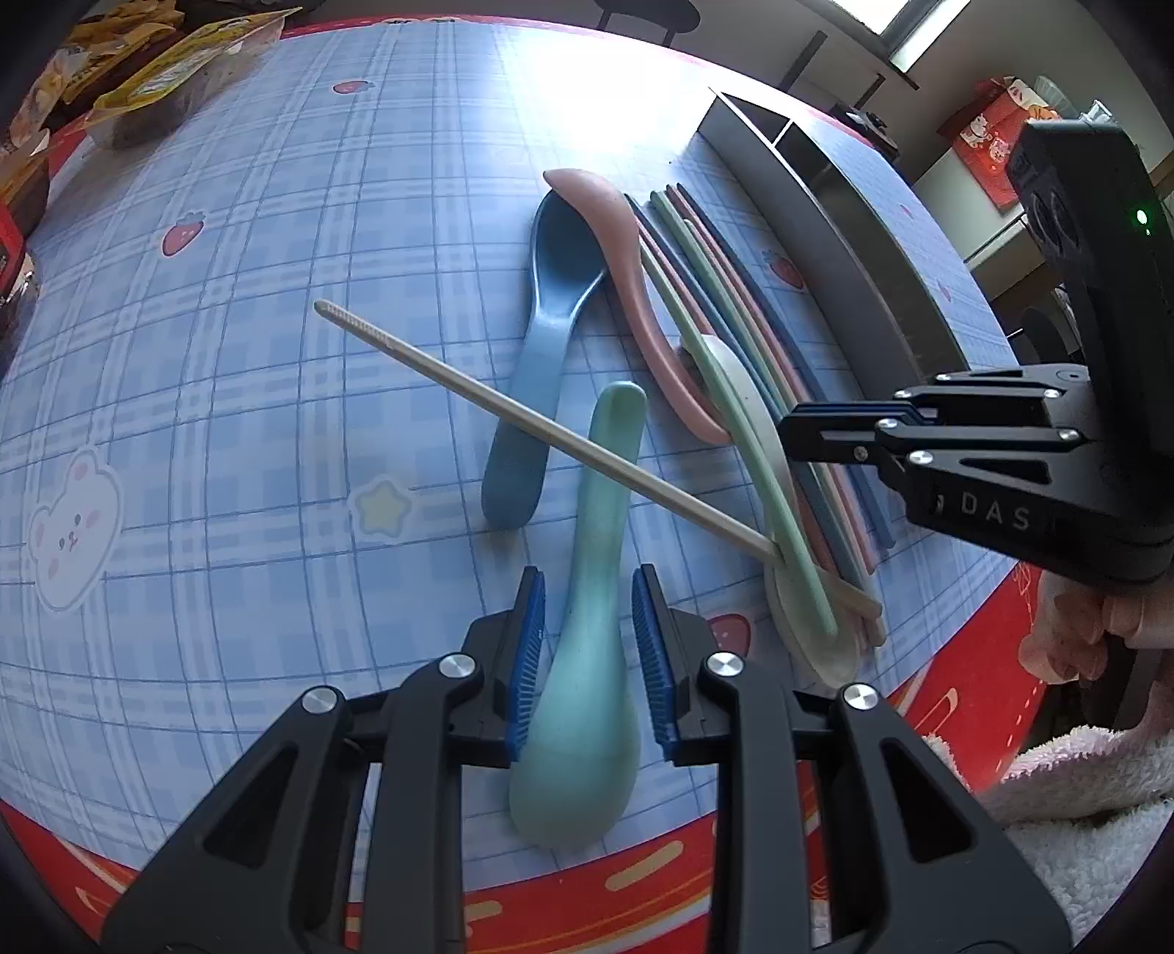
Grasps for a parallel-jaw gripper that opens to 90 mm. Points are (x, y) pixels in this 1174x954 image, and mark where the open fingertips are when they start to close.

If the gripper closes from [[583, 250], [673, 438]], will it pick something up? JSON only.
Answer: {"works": false, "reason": "too_narrow"}

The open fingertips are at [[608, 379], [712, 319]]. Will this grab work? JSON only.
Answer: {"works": true}

